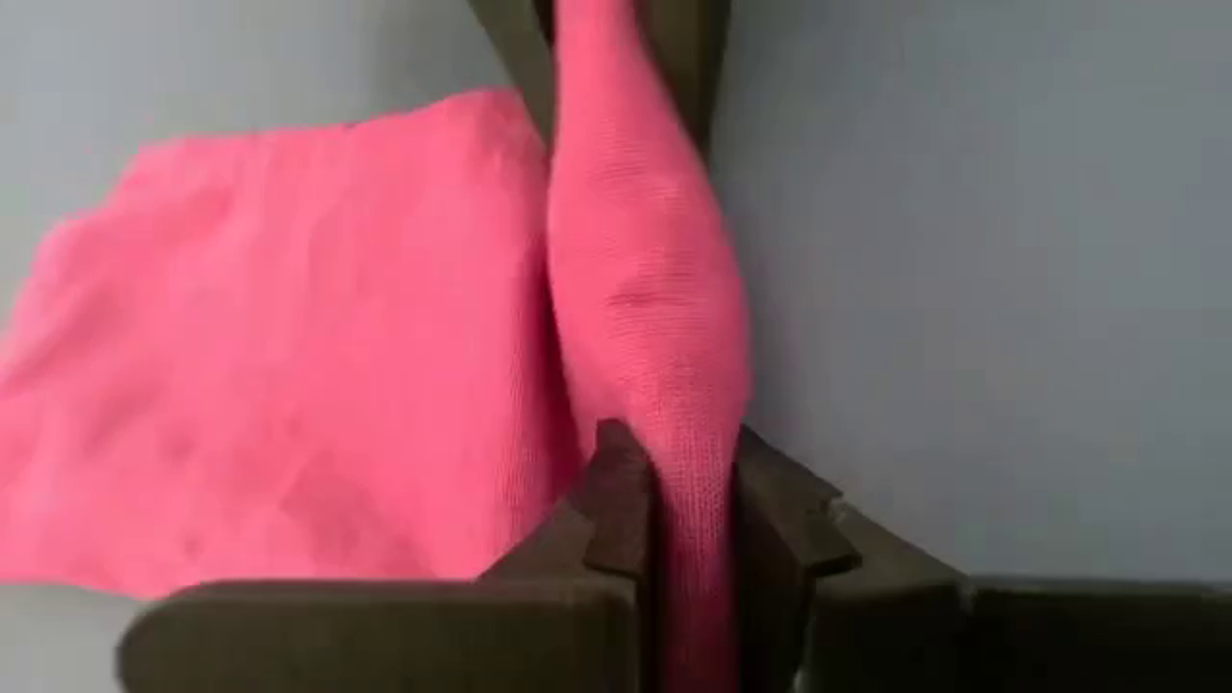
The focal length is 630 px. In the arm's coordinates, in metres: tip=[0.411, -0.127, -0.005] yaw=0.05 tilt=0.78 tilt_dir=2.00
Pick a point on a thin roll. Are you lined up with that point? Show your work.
Thin roll: at (647, 330)
Spot straight below the gripper: (695, 474)
Gap right in the picture ≈ 0.001 m
Gap up in the picture ≈ 0.017 m
Picture right, in the arm's axes = (cos(yaw), sin(yaw)) = (cos(0.05), sin(0.05)) = (0.999, 0.050)
Picture up, in the arm's axes = (-sin(yaw), cos(yaw)) = (-0.050, 0.999)
Move = gap right × picture right + gap up × picture up = 0.001 × (0.999, 0.050) + 0.017 × (-0.050, 0.999) = (0.000, 0.017) m
Goal = tip + move = (0.411, -0.127) + (0.000, 0.017) = (0.411, -0.110) m
Length of the move = √(0.000² + 0.017²) = 0.017 m
Lined up (within 0.02 m)? 0.017 < 0.02, so yes
